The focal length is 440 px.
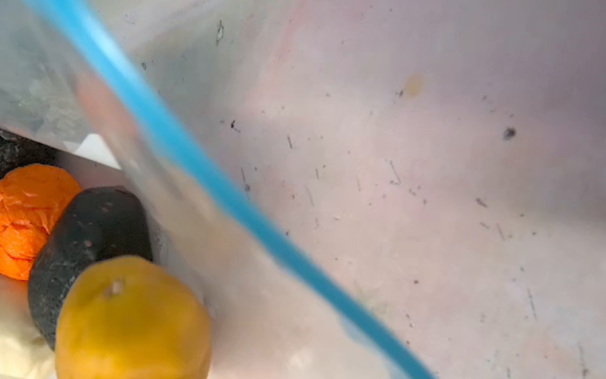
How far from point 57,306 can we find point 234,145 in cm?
10.5

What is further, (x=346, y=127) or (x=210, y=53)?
(x=210, y=53)

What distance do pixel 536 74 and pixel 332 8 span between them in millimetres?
68

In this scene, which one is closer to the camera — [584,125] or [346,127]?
[584,125]

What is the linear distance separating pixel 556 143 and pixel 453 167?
0.026m

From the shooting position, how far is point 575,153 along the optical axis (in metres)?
0.151

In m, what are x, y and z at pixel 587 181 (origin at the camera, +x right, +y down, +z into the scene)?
(0.077, 0.000, 0.150)

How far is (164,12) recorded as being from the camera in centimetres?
21.5

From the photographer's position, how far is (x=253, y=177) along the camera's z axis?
197 millimetres

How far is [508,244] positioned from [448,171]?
0.028 metres

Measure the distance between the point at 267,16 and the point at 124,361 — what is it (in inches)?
5.40

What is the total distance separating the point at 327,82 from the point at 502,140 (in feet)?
0.201

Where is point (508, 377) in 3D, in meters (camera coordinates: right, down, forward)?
(0.066, 0.059, 0.158)

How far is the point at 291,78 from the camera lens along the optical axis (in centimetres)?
18.8

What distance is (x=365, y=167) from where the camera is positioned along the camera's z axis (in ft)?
0.579

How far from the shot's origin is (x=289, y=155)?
0.190 m

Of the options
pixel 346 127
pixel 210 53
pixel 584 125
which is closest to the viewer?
pixel 584 125

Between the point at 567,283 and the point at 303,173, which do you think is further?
the point at 303,173

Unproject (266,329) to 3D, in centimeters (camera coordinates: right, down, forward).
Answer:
(-1.7, 5.9, 19.8)

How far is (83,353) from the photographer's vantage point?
146 mm

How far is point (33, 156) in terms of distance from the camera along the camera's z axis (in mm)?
233

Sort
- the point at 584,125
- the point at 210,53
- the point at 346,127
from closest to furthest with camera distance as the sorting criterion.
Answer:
1. the point at 584,125
2. the point at 346,127
3. the point at 210,53

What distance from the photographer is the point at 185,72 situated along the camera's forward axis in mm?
211
